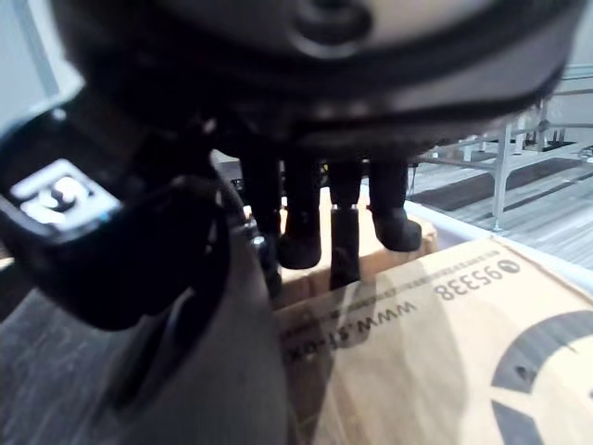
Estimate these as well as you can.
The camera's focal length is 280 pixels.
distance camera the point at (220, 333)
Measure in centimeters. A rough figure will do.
About 6 cm.
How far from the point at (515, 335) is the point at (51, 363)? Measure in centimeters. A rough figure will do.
It's about 14 cm.
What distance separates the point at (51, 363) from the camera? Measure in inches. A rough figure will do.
The depth is 3 in.
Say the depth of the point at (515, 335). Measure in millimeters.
I'd estimate 82 mm.
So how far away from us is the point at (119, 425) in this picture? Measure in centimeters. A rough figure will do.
It's about 6 cm away.
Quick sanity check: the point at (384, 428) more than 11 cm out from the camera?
No
